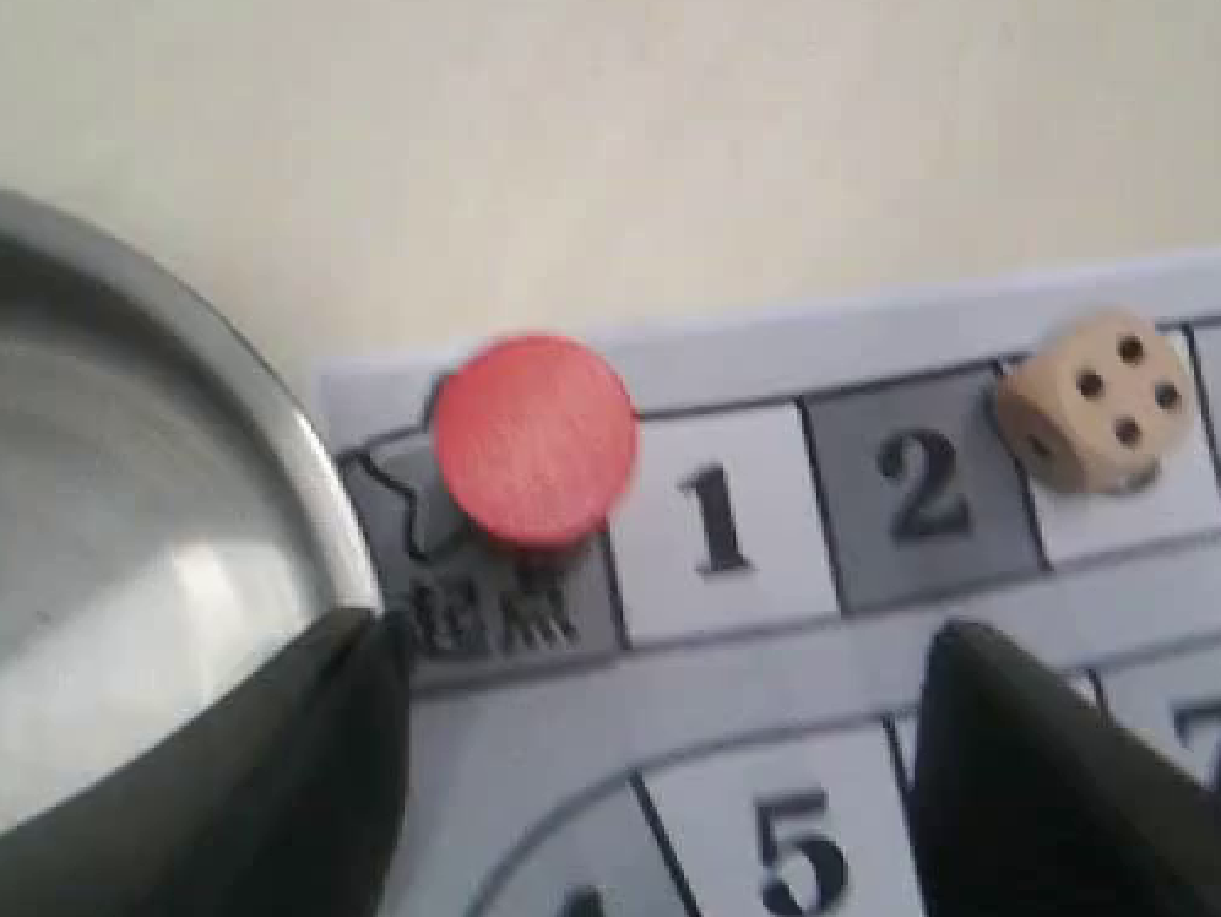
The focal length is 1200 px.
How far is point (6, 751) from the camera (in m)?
0.228
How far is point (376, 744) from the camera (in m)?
0.107
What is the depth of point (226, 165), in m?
0.252
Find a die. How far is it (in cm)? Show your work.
Location: (1089, 413)
Opposite edges: (1023, 464), (1176, 353)
Apparent size = √((1176 - 1023)² + (464 - 353)²) = 189 px
Real size ≈ 3.7 cm
Depth = focal length · real size / apparent size = 1200 · 3.7 / 189 = 23.5 cm
